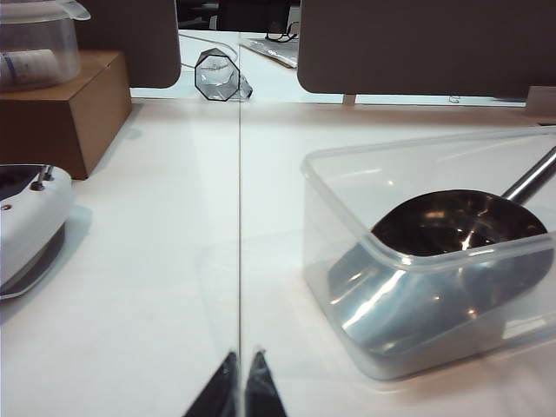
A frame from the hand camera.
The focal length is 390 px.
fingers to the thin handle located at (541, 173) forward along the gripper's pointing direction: 10.5 inches
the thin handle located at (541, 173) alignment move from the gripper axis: Right: 9.4 inches / down: 2.6 inches
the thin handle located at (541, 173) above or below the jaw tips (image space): Above
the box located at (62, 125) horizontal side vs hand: Left
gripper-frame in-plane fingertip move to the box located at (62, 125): Left: 8.9 inches / down: 1.8 inches
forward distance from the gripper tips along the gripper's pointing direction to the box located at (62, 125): 13.4 inches
